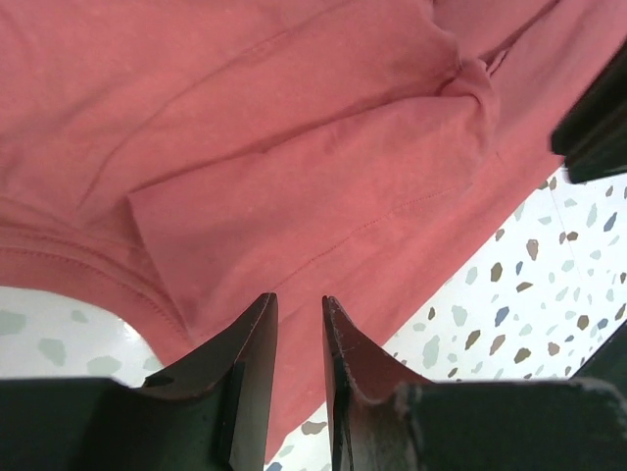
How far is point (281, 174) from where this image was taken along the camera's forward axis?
7.88 inches

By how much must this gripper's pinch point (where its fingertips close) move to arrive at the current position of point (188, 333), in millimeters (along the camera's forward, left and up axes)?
(44, 58, -23)

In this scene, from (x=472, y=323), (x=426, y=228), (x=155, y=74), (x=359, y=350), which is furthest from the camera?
(x=472, y=323)

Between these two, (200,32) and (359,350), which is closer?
(359,350)

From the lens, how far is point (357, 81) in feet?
0.677

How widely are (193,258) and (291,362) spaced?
90 millimetres

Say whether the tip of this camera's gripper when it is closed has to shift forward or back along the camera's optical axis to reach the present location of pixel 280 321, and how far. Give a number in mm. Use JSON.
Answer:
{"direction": "forward", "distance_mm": 67}

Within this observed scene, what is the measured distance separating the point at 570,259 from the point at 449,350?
0.138 m

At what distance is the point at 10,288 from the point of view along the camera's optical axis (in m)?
0.176

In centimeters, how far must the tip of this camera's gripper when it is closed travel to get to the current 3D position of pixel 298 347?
9.1

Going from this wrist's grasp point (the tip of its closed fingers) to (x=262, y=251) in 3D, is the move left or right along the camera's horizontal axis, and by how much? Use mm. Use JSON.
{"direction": "left", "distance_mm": 22}

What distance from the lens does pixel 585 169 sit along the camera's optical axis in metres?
0.146

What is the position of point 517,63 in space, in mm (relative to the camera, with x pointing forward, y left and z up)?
(248, -130, 115)

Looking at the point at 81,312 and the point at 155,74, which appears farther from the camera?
the point at 81,312

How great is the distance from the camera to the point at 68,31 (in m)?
0.153

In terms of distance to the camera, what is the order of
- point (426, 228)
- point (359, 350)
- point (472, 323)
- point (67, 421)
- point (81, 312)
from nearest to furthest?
point (67, 421)
point (359, 350)
point (81, 312)
point (426, 228)
point (472, 323)

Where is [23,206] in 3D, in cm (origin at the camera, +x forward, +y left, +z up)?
(16.5, 13.0, 1.4)

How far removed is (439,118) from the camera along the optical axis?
0.216 m

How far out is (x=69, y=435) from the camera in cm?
3.2

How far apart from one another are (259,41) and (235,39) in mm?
11

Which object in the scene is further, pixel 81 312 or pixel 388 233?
pixel 388 233

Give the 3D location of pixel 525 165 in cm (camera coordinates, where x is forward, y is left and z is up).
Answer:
(27.2, -14.8, 5.2)

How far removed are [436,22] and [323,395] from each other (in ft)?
0.784

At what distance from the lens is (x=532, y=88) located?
0.260 metres

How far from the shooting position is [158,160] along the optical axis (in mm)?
184

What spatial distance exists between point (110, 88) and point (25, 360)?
13.8 cm

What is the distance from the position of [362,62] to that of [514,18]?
116mm
